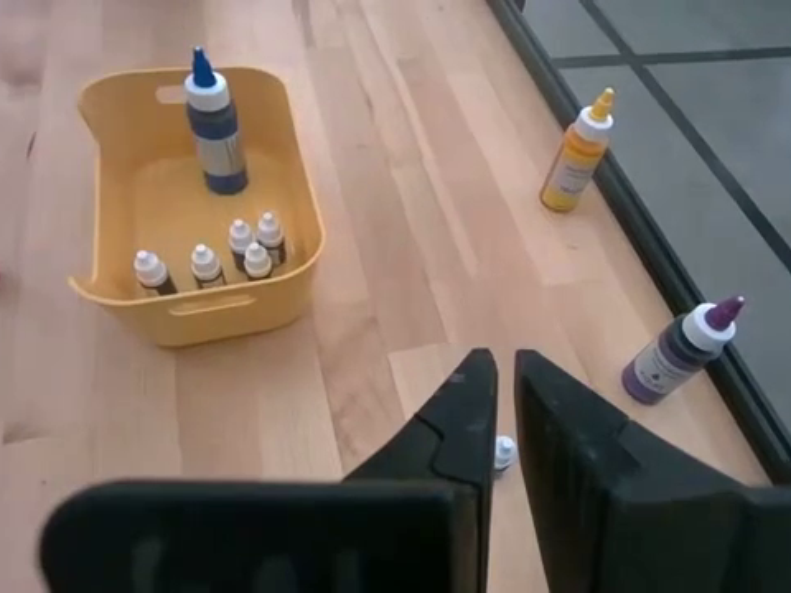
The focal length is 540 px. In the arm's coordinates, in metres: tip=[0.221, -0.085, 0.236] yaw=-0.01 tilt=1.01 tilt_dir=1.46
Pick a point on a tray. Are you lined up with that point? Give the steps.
Tray: pixel (201, 216)
Where the gripper would land if it went straight down: (390, 582)
Gap right in the image ~ -0.166 m
Gap up in the image ~ 0.249 m
Image right, in the arm's axes = (cos(yaw), sin(yaw)) = (cos(-0.01), sin(-0.01)) = (1.000, -0.010)
Image up, in the arm's axes = (-sin(yaw), cos(yaw)) = (0.010, 1.000)
Move = gap right * image right + gap up * image up = -0.166 * (1.000, -0.010) + 0.249 * (0.010, 1.000) = (-0.164, 0.251) m
New position = tip + move = (0.221, -0.085) + (-0.164, 0.251) = (0.057, 0.166) m
Length of the move = sqrt((-0.164)**2 + 0.251**2) = 0.300 m
Lined up (within 0.02 m)? 0.300 >= 0.02, so no
